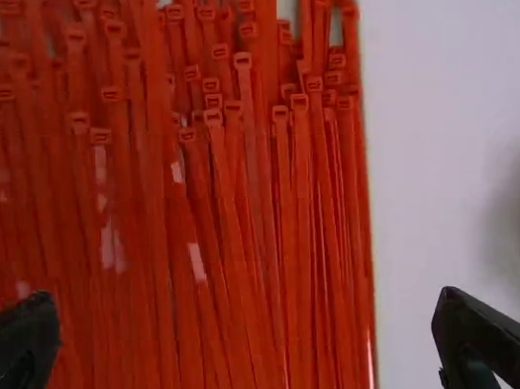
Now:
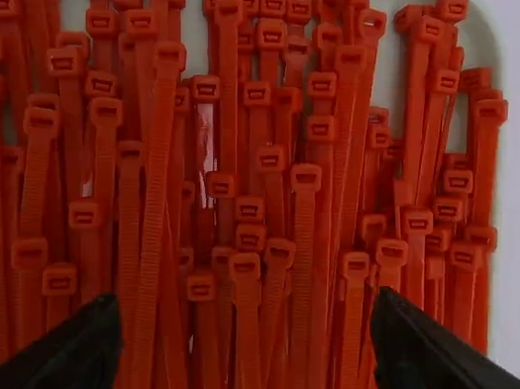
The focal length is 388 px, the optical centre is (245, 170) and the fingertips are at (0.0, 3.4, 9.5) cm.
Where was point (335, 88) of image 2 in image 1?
[253, 5]
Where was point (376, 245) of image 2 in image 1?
[290, 99]
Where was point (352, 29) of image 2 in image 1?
out of view
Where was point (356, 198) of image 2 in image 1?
[275, 73]
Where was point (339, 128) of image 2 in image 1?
[259, 29]
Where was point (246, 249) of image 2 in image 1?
[212, 108]
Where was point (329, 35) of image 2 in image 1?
out of view
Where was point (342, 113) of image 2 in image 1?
[259, 19]
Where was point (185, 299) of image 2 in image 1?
[178, 141]
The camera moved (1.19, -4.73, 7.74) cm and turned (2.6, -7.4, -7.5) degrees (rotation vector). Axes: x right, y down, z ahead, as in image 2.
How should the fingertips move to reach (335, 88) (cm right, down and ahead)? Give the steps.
Match in image 1: (253, 5)
Lens distortion: small
With the camera's turn undone = (253, 5) rotated by (-2.6, 7.4, 7.5) degrees = (323, 29)
Disparity in y = 29 - 88 = -59 px
Pixels from centre = 29 - 170 = -141 px
Depth = (focal length * move down - pixels from centre * move ahead) / disparity = (388 * (-4.73) - (-141) * 7.74) / (-59) = (-1835.24 - (-1091.34)) / (-59) = -743.9 / (-59) = 12.6 cm
Right of the camera = (x - centre x) * depth / focal length = (335 - 245) * 12.6 / 388 = 2.9 cm
Down from the camera = (y - centre y) * depth / focal length = (88 - 170) * 12.6 / 388 = -2.7 cm
Offset = (right, down, depth) - fingertips = (2.9, -2.7, 12.6) - (0.0, 3.4, 9.5) = (2.9, -6.1, 3.1) cm
Between the fingers? no
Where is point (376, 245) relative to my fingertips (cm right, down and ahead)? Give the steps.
Match in image 1: (290, 99)
Lens distortion: small
With the camera's turn undone = (290, 99) rotated by (-2.6, 7.4, 7.5) degrees = (349, 125)
Disparity in y = 125 - 245 = -120 px
Pixels from centre = 125 - 170 = -45 px
Depth = (focal length * move down - pixels from centre * move ahead) / disparity = (388 * (-4.73) - (-45) * 7.74) / (-120) = (-1835.24 - (-348.3)) / (-120) = -1486.94 / (-120) = 12.4 cm
Right of the camera = (x - centre x) * depth / focal length = (376 - 245) * 12.4 / 388 = 4.2 cm
Down from the camera = (y - centre y) * depth / focal length = (245 - 170) * 12.4 / 388 = 2.4 cm
Offset = (right, down, depth) - fingertips = (4.2, 2.4, 12.4) - (0.0, 3.4, 9.5) = (4.2, -1.0, 2.9) cm
Between the fingers? no
